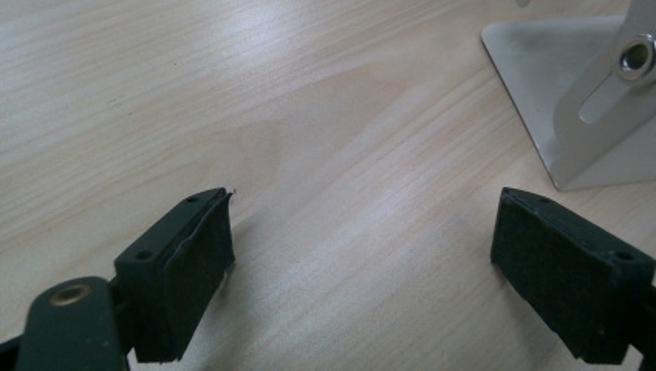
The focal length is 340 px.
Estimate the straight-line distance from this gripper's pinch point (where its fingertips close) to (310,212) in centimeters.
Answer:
1.6

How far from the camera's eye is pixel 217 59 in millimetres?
145

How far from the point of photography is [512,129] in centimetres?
12.8

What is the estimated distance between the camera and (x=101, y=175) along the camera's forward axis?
0.117 m

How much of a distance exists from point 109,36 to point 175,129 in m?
0.068

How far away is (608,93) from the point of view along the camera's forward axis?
3.82 inches

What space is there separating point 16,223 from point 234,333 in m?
0.082

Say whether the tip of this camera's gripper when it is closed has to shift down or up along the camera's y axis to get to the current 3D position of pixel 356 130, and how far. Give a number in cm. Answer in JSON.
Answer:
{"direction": "up", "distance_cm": 2.8}

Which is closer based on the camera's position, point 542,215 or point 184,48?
point 542,215

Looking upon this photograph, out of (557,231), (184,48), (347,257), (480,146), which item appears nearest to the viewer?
(557,231)

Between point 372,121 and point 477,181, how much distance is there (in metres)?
0.044

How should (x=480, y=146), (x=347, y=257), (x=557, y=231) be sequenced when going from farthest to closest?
(x=480, y=146)
(x=347, y=257)
(x=557, y=231)

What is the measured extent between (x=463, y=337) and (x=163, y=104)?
13.4cm

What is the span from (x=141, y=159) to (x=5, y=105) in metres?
0.065

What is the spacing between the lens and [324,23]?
0.158 m

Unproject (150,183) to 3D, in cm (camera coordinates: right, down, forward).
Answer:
(-6.2, -0.1, 11.6)

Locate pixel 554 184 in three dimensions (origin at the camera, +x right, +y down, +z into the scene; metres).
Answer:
(0.079, 0.000, 0.117)

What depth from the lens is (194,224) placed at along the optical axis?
0.233 feet

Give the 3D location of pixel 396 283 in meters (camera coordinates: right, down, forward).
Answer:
(0.020, 0.029, 0.100)

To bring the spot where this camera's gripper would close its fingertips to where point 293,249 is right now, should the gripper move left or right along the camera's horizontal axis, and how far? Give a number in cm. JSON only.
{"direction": "left", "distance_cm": 2.1}

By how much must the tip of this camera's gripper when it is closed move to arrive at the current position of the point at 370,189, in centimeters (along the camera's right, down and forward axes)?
(0.5, -0.6, 0.2)

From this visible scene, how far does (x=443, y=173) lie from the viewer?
0.388ft

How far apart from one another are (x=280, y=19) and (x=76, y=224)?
0.396ft

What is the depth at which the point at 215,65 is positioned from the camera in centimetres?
14.4

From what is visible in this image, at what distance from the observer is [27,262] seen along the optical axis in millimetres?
102

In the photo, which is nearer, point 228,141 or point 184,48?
point 228,141
